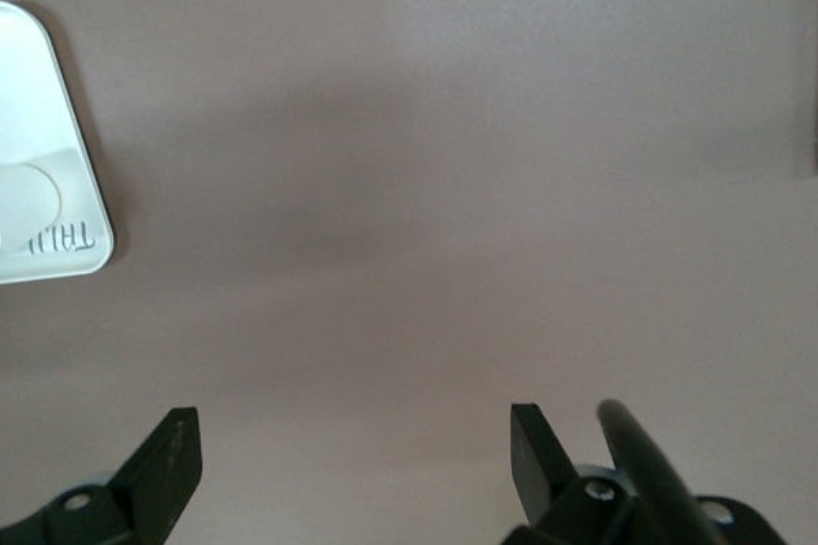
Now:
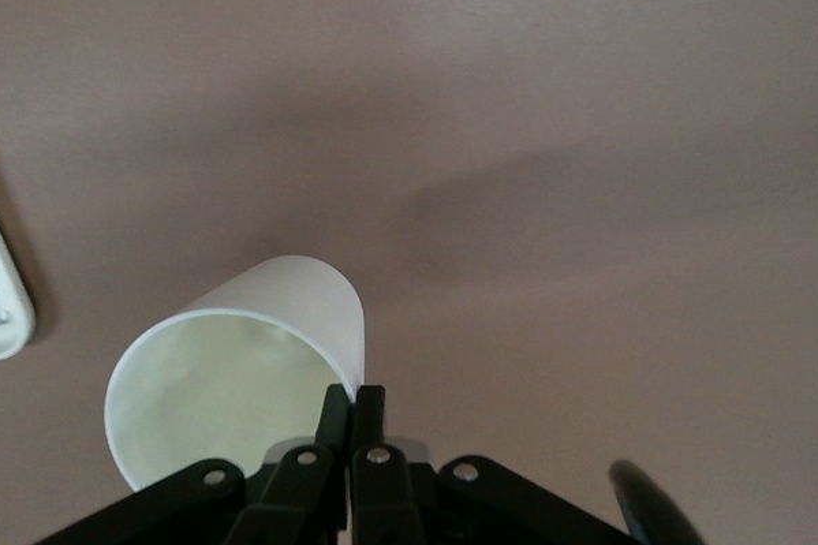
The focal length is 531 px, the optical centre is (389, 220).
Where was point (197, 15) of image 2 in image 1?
[253, 27]
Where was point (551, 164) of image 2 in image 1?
[497, 144]
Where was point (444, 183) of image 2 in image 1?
[422, 154]
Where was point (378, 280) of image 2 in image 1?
[372, 224]
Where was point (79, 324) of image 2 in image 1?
[146, 251]
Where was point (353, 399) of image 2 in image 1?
on the gripper
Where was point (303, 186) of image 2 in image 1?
[321, 152]
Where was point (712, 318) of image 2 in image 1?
[611, 262]
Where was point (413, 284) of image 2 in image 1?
[396, 228]
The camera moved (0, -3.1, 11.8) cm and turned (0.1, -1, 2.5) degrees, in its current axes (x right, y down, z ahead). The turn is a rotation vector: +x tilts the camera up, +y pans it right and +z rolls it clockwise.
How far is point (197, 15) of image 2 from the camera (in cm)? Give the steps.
In image 1: (253, 27)
Lens distortion: small
Without the rotation = (253, 27) rotated by (-0.1, 1, -2.5) degrees = (255, 35)
Shift in x = 255 - 197 = 58 px
Pixels from centre = 255 - 389 = -134 px
Depth = (focal length * move right - pixels from centre * move ahead) / shift = (531 * 0 - (-134) * 11.8) / 58 = (0 - (-1581.2)) / 58 = 1581.2 / 58 = 27.3 cm
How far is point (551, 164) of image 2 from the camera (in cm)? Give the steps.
In image 1: (497, 144)
Lens distortion: small
Without the rotation = (497, 144) rotated by (-0.1, 1, -2.5) degrees = (503, 140)
Shift in x = 503 - 551 = -48 px
Pixels from centre = 503 - 389 = 114 px
Depth = (focal length * move right - pixels from centre * move ahead) / shift = (531 * 0 - 114 * 11.8) / (-48) = (0 - 1345.2) / (-48) = -1345.2 / (-48) = 28.0 cm
